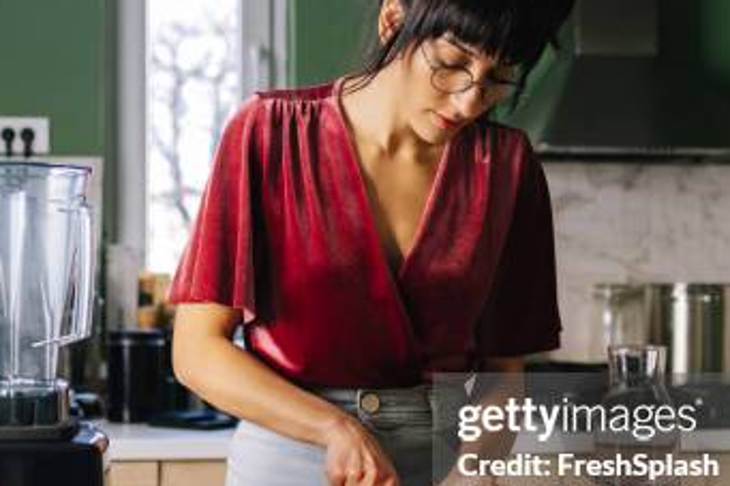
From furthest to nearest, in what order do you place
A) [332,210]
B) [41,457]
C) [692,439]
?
[692,439], [332,210], [41,457]

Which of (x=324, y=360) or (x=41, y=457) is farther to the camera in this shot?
(x=324, y=360)

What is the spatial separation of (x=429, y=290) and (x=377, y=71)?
30cm

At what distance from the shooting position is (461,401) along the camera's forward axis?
1.75 meters

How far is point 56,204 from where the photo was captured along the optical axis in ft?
5.30

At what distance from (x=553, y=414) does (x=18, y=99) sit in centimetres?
160

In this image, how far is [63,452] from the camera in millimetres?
1322

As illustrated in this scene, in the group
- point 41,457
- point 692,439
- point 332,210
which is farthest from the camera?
point 692,439

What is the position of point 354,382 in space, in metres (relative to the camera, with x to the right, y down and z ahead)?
(-0.01, 0.19, 1.72)

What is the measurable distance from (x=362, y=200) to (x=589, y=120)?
1635 millimetres

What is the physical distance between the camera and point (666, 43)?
3.52m

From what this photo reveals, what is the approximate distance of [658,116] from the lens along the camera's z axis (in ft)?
10.5

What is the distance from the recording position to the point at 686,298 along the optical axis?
322 centimetres

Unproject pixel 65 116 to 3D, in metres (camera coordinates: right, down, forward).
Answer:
(-0.79, -0.34, 3.28)

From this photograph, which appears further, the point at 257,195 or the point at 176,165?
the point at 176,165

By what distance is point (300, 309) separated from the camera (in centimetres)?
169

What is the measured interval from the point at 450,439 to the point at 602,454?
1.22 feet

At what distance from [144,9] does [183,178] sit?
1.58 feet

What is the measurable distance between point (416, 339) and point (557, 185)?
71.9 inches

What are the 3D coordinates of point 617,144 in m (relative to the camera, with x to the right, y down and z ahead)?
(0.63, -0.25, 3.17)

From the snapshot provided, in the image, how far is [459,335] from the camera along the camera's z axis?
1738 mm

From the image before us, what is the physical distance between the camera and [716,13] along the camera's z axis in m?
3.56

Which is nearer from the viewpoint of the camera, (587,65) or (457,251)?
(457,251)
